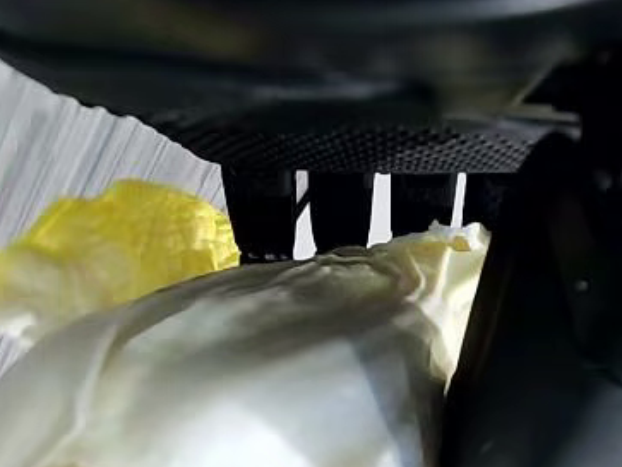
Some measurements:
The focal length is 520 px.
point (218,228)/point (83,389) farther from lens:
point (218,228)
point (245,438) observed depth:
63 millimeters
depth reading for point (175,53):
57 millimeters
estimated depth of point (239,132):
81 millimeters
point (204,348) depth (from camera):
70 millimeters
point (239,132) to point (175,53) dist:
25 millimeters
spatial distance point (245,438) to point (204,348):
14 millimeters
